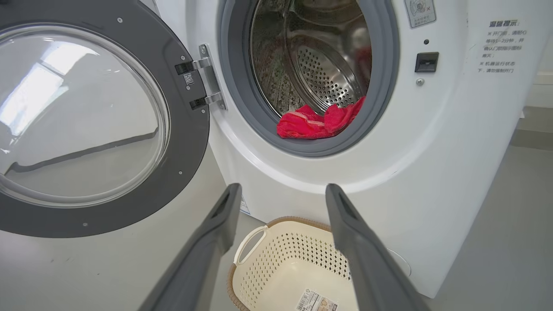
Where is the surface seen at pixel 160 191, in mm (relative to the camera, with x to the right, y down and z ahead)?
(-251, 81, 462)

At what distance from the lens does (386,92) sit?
0.28 meters

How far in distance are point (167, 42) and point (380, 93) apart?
1.242ft

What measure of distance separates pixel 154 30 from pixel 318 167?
396 millimetres

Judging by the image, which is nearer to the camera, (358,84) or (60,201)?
(60,201)

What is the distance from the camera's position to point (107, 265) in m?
0.65

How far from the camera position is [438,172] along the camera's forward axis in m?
0.28

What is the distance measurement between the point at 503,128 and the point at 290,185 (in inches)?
13.87

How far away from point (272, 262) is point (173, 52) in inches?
19.69

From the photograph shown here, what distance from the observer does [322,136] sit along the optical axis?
0.45 m

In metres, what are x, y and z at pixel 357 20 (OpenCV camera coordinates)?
(0.218, -0.353, 0.548)

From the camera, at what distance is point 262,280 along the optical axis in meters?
0.48

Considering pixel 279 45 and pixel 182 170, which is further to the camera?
pixel 279 45

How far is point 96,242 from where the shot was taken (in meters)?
0.74

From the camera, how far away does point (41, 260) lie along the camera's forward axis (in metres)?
0.70

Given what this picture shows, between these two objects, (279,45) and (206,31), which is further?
(279,45)

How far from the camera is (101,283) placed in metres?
0.60
